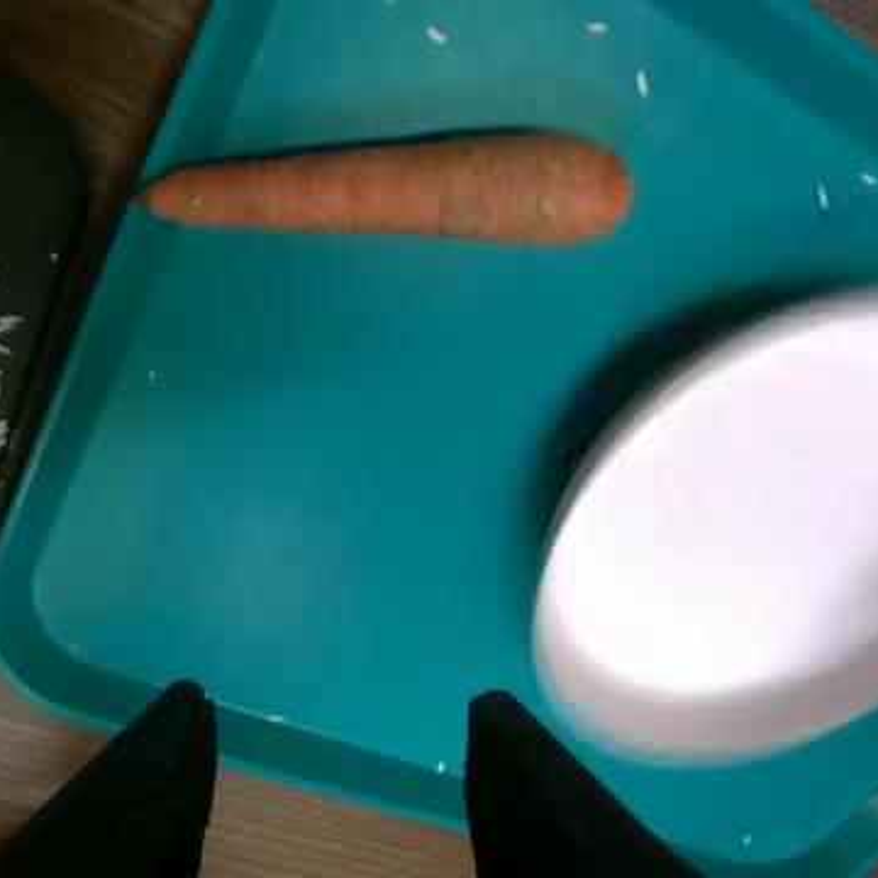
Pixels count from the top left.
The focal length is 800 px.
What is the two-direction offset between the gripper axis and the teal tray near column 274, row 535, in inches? left 0.9 inches, down 3.0 inches
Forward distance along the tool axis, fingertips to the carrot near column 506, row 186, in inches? roughly 5.4 inches
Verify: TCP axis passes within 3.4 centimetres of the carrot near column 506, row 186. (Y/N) N
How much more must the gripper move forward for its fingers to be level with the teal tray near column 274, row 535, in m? roughly 0.160 metres
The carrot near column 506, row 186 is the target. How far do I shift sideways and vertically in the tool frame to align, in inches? right 1.6 inches, up 1.7 inches
